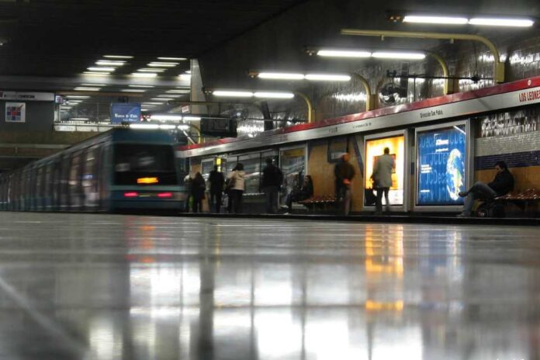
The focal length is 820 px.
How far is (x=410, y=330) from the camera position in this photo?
1022 mm

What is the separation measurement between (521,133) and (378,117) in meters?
5.82

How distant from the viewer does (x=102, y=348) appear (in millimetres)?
855

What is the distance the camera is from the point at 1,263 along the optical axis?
6.74 feet

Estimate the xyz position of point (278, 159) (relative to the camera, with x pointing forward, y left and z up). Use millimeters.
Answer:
(30250, -331, 762)

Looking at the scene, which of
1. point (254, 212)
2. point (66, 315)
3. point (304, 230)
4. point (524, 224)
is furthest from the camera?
point (254, 212)

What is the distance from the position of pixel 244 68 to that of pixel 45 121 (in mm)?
21844

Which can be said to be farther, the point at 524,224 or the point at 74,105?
the point at 74,105

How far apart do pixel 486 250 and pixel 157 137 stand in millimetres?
20500

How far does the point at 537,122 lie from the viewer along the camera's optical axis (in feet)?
55.5

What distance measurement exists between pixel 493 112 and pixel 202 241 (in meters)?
15.6

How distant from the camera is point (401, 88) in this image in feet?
74.4

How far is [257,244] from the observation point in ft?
11.6

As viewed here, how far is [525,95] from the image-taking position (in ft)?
54.1

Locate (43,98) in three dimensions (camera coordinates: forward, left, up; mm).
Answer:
(50406, 13972, 5057)

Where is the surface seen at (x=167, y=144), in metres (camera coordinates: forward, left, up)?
(23.19, 2.92, 1.00)

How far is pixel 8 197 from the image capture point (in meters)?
42.7

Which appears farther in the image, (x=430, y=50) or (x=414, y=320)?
(x=430, y=50)

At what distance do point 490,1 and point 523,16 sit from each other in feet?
12.5

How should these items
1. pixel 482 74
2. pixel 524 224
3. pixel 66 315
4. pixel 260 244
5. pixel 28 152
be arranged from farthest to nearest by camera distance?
1. pixel 28 152
2. pixel 482 74
3. pixel 524 224
4. pixel 260 244
5. pixel 66 315

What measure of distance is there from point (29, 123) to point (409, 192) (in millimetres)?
34920

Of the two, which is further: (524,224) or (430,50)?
(430,50)

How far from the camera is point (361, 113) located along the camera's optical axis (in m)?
23.7
